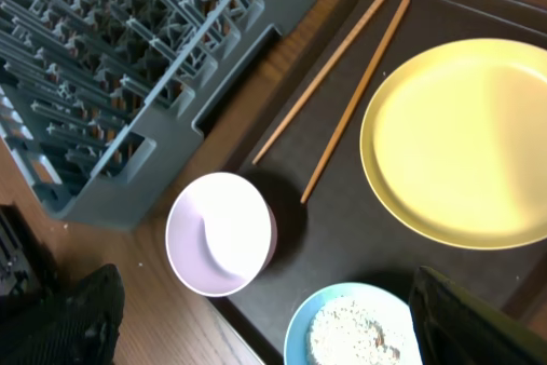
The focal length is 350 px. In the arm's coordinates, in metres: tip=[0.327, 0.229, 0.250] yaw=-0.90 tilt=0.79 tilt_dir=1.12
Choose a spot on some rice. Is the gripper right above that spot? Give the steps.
Rice: pixel (350, 339)
Spot straight below the gripper: (373, 274)
Error right in the picture ≈ -0.021 m
Error up in the picture ≈ -0.054 m
Picture right, in the arm's axes = (cos(yaw), sin(yaw)) = (cos(-0.90), sin(-0.90)) = (0.622, -0.783)
Picture up, in the arm's axes = (-sin(yaw), cos(yaw)) = (0.783, 0.622)
Move = error right × picture right + error up × picture up = -0.021 × (0.622, -0.783) + (-0.054) × (0.783, 0.622) = (-0.055, -0.017) m
Goal = tip + move = (0.327, 0.229) + (-0.055, -0.017) = (0.272, 0.212) m
Length of the move = √((-0.055)² + (-0.017)²) = 0.058 m
Lined up (within 0.02 m)? 0.058 ≥ 0.02, so no
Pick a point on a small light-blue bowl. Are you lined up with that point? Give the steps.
Small light-blue bowl: pixel (369, 294)
Spot straight below the gripper: (373, 274)
Error right in the picture ≈ 0.000 m
Error up in the picture ≈ -0.015 m
Picture right, in the arm's axes = (cos(yaw), sin(yaw)) = (cos(-0.90), sin(-0.90)) = (0.622, -0.783)
Picture up, in the arm's axes = (-sin(yaw), cos(yaw)) = (0.783, 0.622)
Move = error right × picture right + error up × picture up = 0.000 × (0.622, -0.783) + (-0.015) × (0.783, 0.622) = (-0.012, -0.009) m
Goal = tip + move = (0.327, 0.229) + (-0.012, -0.009) = (0.315, 0.220) m
Length of the move = √((-0.012)² + (-0.009)²) = 0.015 m
Lined up (within 0.02 m)? 0.015 < 0.02, so yes
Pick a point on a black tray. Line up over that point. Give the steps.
Black tray: pixel (345, 242)
Spot straight below the gripper: (373, 274)
Error right in the picture ≈ -0.023 m
Error up in the picture ≈ 0.029 m
Picture right, in the arm's axes = (cos(yaw), sin(yaw)) = (cos(-0.90), sin(-0.90)) = (0.622, -0.783)
Picture up, in the arm's axes = (-sin(yaw), cos(yaw)) = (0.783, 0.622)
Move = error right × picture right + error up × picture up = -0.023 × (0.622, -0.783) + 0.029 × (0.783, 0.622) = (0.008, 0.036) m
Goal = tip + move = (0.327, 0.229) + (0.008, 0.036) = (0.335, 0.265) m
Length of the move = √(0.008² + 0.036²) = 0.037 m
Lined up before the move (within 0.02 m)? 0.037 ≥ 0.02, so no
